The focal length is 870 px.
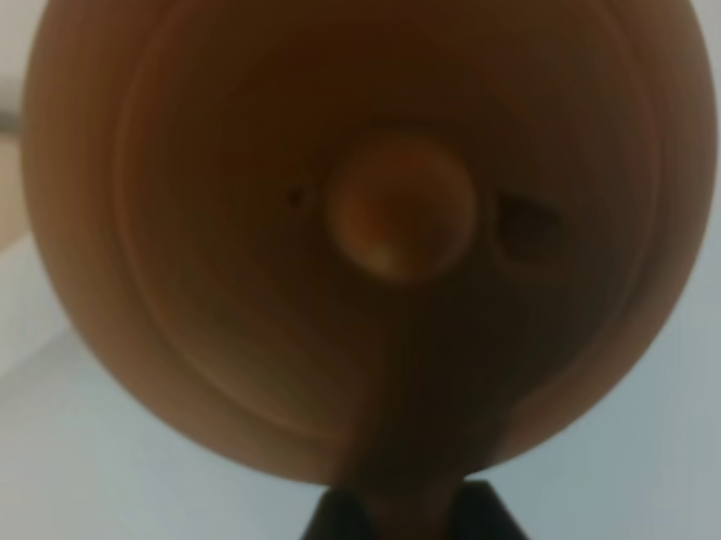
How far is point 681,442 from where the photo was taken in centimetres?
41.5

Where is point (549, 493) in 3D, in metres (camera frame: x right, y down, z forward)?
(0.096, 0.113, 0.436)

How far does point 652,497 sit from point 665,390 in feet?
0.206

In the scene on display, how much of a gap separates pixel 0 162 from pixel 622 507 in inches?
12.81

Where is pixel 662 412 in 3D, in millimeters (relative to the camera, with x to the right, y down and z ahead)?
(142, 67, 407)

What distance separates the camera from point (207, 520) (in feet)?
1.489

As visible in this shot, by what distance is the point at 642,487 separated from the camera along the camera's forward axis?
426 millimetres

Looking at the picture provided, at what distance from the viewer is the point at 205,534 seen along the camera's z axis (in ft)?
1.499

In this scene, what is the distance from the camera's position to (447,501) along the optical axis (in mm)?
108

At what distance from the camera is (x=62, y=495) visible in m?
0.448

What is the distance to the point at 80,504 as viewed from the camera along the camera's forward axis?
0.450m

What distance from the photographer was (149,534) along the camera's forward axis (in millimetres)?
458

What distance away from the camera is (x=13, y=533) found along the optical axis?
461 millimetres

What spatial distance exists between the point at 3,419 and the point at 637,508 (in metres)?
0.320

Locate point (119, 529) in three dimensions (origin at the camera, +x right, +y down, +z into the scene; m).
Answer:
(-0.127, 0.137, 0.457)
